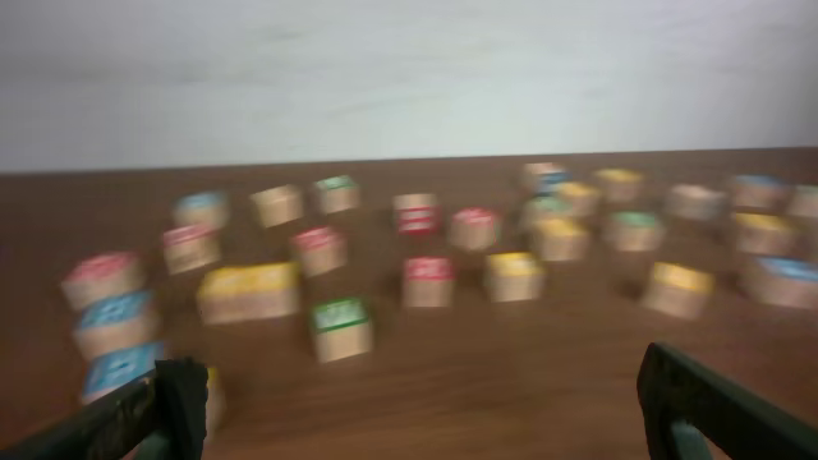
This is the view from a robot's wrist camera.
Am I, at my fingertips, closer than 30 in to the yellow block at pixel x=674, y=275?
Yes.
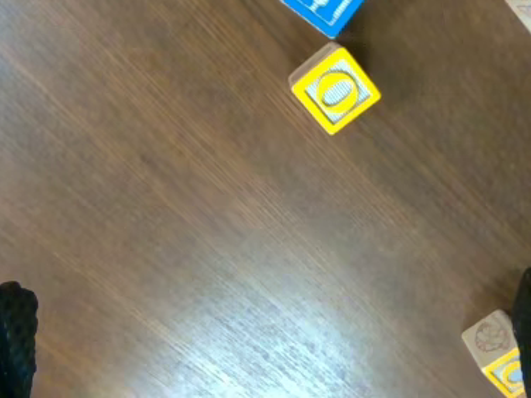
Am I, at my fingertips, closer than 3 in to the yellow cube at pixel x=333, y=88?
No.
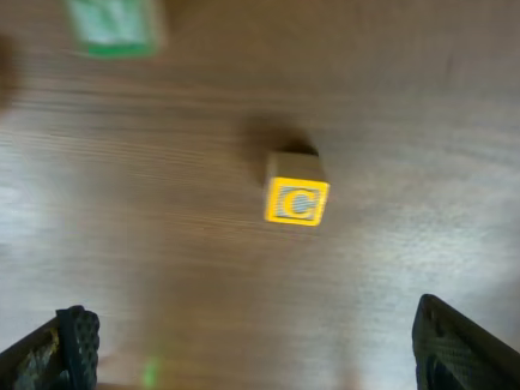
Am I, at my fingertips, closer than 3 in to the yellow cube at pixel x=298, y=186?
No.
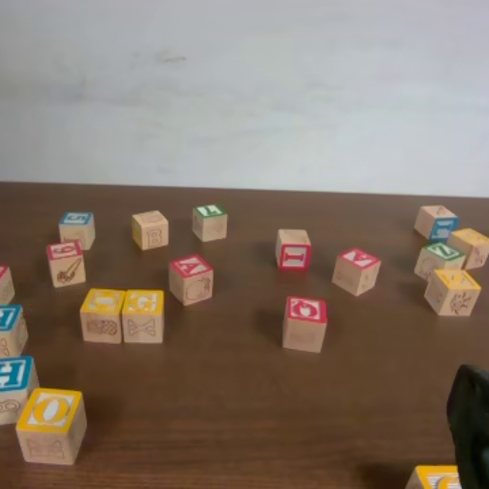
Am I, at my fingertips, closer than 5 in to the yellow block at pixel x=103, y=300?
No.
